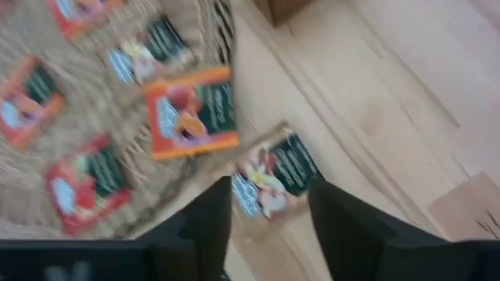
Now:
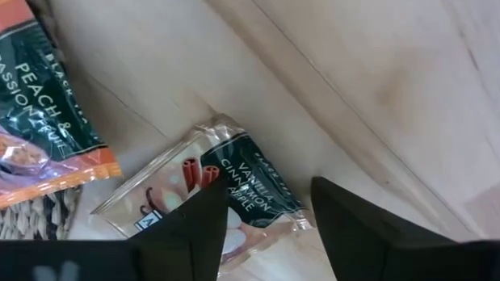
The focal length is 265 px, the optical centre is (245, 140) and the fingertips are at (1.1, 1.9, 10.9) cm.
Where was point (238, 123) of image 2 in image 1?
[293, 127]
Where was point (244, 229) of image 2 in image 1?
[286, 195]
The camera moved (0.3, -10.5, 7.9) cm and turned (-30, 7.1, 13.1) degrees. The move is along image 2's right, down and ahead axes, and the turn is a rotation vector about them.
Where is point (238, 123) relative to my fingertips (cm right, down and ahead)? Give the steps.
Match in image 1: (293, 127)
Lens distortion: small
Without the rotation = (293, 127) rotated by (30, -7.1, -13.1) degrees = (242, -38)
Disparity in y = -38 - 123 = -161 px
Pixels from centre = -38 - 140 = -178 px
Depth = (focal length * move down - pixels from centre * move ahead) / disparity = (265 * (-10.5) - (-178) * 7.9) / (-161) = (-2782.5 - (-1406.2)) / (-161) = -1376.3 / (-161) = 8.5 cm
Right of the camera = (x - centre x) * depth / focal length = (238 - 245) * 8.5 / 265 = -0.2 cm
Down from the camera = (y - centre y) * depth / focal length = (123 - 140) * 8.5 / 265 = -0.5 cm
From the fingertips = (right, down, depth) - fingertips = (-0.2, -0.5, 8.5) - (1.1, 1.9, 10.9) = (-1.3, -2.4, -2.4) cm
Between the fingers? no
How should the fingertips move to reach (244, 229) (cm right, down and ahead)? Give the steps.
Match in image 1: (286, 195)
Lens distortion: small
Without the rotation = (286, 195) rotated by (30, -7.1, -13.1) degrees = (248, 46)
Disparity in y = 46 - 229 = -183 px
Pixels from centre = 46 - 140 = -94 px
Depth = (focal length * move down - pixels from centre * move ahead) / disparity = (265 * (-10.5) - (-94) * 7.9) / (-183) = (-2782.5 - (-742.6)) / (-183) = -2039.9 / (-183) = 11.1 cm
Right of the camera = (x - centre x) * depth / focal length = (244 - 245) * 11.1 / 265 = 0.0 cm
Down from the camera = (y - centre y) * depth / focal length = (229 - 140) * 11.1 / 265 = 3.7 cm
From the fingertips = (right, down, depth) - fingertips = (0.0, 3.7, 11.1) - (1.1, 1.9, 10.9) = (-1.1, 1.8, 0.2) cm
Between the fingers? no
